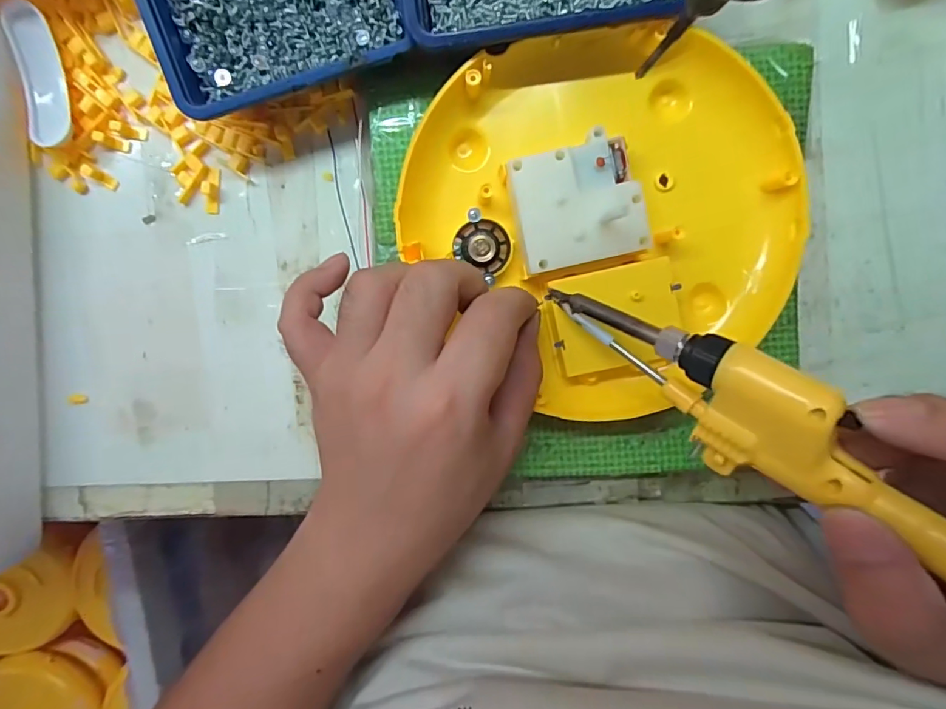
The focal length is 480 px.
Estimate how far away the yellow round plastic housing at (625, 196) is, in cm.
23.2
